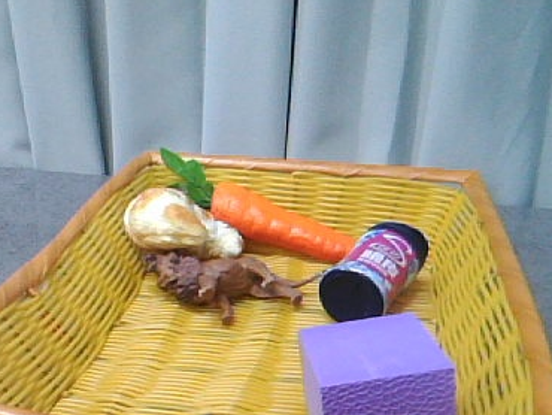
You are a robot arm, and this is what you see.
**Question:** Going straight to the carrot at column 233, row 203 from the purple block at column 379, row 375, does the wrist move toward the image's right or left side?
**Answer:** left

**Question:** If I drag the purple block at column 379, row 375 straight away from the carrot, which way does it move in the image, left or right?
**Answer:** right

